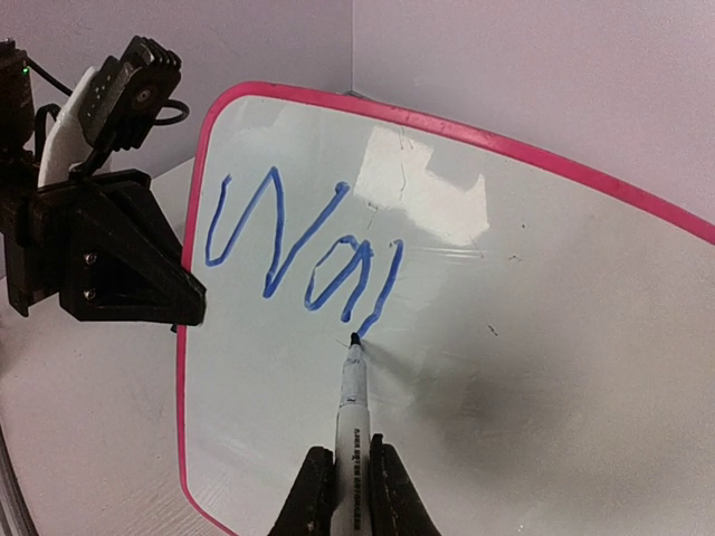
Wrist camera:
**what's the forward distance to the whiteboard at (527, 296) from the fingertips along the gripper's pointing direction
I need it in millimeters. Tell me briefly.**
Still 37 millimetres.

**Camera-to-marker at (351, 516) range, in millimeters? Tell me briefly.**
Somewhere near 70 millimetres.

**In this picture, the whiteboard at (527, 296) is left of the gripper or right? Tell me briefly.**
Right.

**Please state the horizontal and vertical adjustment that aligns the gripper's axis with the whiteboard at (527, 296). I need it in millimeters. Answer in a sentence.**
Move the gripper 55 millimetres to the right and 29 millimetres up.

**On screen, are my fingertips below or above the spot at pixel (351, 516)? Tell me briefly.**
The fingertips appear above the spot at pixel (351, 516) in the 2D image.

